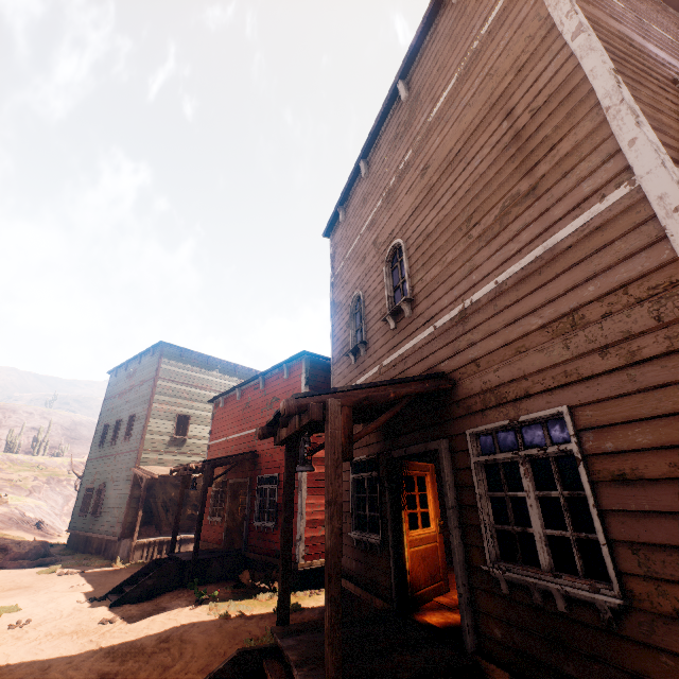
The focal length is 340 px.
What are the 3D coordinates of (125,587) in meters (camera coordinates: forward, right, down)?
(10.02, -6.31, 7.31)

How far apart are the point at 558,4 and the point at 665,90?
5.11ft

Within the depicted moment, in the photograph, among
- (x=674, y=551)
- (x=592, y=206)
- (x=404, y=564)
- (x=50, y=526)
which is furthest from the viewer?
(x=50, y=526)

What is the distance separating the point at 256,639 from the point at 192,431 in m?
15.9

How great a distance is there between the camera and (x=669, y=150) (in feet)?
9.86

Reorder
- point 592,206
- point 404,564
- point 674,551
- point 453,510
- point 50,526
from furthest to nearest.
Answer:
point 50,526 > point 404,564 > point 453,510 > point 592,206 > point 674,551

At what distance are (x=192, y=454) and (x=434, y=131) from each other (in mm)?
20146

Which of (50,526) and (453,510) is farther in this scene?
(50,526)

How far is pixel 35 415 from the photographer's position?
65.6m

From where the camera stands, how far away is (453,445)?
4598mm

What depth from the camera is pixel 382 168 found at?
27.2 ft

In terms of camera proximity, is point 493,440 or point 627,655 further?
point 493,440

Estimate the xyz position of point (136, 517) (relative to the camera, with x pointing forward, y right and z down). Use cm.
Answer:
(1689, -1011, 884)

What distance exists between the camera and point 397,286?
6.89 meters

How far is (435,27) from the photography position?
21.9 ft

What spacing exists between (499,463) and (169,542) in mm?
17939

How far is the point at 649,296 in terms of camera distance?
8.83 ft

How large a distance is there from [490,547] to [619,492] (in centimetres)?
164

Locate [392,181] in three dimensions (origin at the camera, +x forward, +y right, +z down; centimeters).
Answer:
(765, 118, -355)

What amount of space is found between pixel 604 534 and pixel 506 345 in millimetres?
1955

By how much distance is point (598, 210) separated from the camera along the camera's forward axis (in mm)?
3145

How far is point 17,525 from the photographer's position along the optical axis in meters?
24.9

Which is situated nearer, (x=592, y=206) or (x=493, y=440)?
(x=592, y=206)
